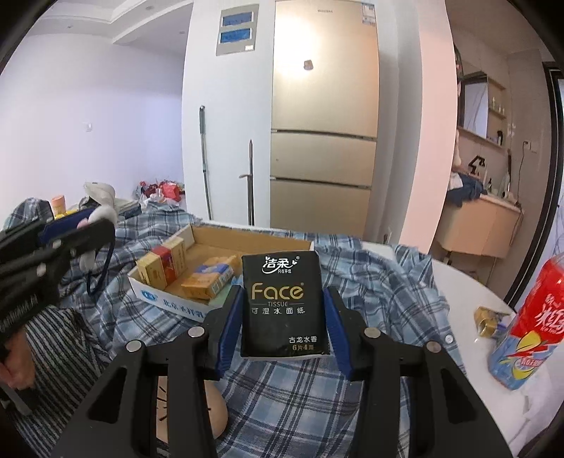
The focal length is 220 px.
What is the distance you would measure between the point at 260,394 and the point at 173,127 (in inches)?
146.19

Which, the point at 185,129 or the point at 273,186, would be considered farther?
the point at 185,129

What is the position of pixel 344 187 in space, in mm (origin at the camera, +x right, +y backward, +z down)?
(309, -1014, -232)

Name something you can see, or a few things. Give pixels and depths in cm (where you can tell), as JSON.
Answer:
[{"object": "fridge", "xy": [324, 116], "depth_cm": 88.7}, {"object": "plaid cloth", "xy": [370, 282], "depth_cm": 30.3}, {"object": "open cardboard box", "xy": [166, 299], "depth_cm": 23.1}, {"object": "table", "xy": [469, 292]}, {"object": "black Face tissue pack", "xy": [282, 303], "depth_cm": 11.1}, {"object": "orange pack", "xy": [208, 278], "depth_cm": 27.1}]

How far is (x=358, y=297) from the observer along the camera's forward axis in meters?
0.283

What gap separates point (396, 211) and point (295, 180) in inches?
27.42

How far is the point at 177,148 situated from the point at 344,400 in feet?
12.285

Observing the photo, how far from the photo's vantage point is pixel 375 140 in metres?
0.883

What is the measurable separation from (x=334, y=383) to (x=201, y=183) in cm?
182.0

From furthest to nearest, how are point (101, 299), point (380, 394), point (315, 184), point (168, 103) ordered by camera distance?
point (168, 103), point (315, 184), point (101, 299), point (380, 394)

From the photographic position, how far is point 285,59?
31.02 inches

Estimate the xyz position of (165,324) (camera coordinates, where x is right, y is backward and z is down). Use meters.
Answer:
(-0.144, -0.227, 0.111)

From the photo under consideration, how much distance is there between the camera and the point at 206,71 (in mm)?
1285

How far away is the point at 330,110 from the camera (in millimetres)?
867

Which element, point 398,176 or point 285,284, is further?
point 398,176

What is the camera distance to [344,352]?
7.2cm

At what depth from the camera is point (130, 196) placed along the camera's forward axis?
8.064 ft

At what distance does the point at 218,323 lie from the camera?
0.271ft
